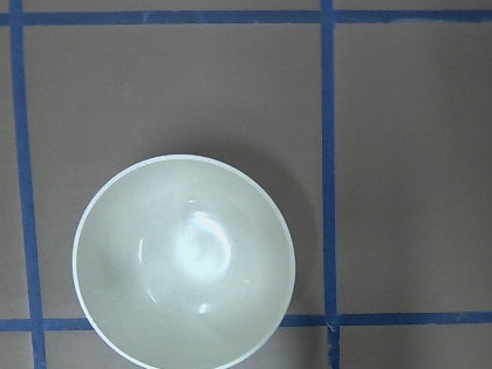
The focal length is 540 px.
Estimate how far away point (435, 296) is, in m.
0.448
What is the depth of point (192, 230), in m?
0.434
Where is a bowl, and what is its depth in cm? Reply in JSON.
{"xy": [185, 260], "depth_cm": 43.9}
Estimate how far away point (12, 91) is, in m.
0.423
